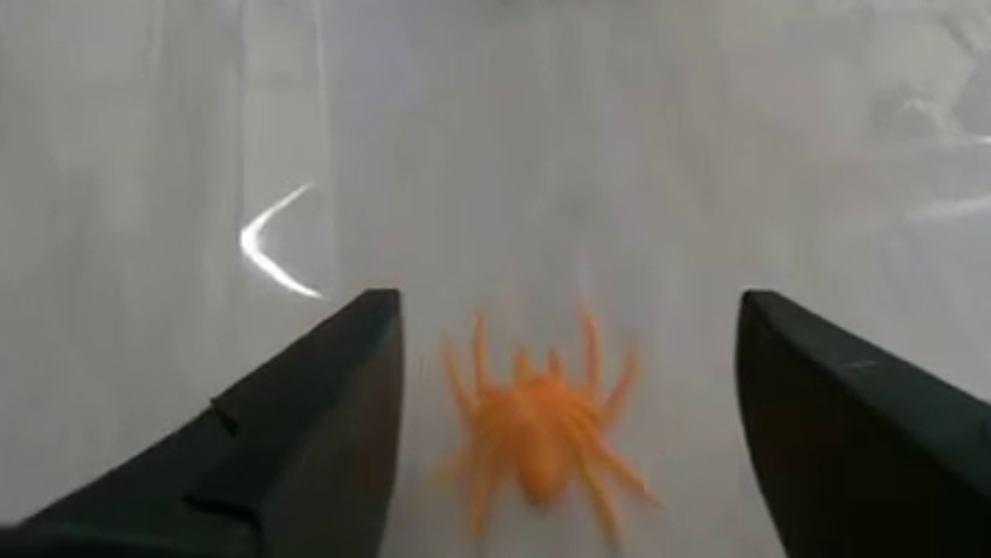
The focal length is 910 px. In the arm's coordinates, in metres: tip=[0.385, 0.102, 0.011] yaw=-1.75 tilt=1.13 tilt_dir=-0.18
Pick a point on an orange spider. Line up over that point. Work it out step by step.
Orange spider: at (545, 428)
Spot straight below the gripper: (583, 409)
Gap right in the picture ≈ -0.006 m
Gap up in the picture ≈ -0.003 m
Picture right, in the arm's axes = (cos(yaw), sin(yaw)) = (cos(-1.75), sin(-1.75)) = (-0.178, -0.984)
Picture up, in the arm's axes = (-sin(yaw), cos(yaw)) = (0.984, -0.178)
Move = gap right × picture right + gap up × picture up = -0.006 × (-0.178, -0.984) + (-0.003) × (0.984, -0.178) = (-0.002, 0.006) m
Goal = tip + move = (0.385, 0.102) + (-0.002, 0.006) = (0.383, 0.108) m
Length of the move = √((-0.002)² + 0.006²) = 0.006 m
Lined up before moving (within 0.02 m)? 0.006 < 0.02, so yes
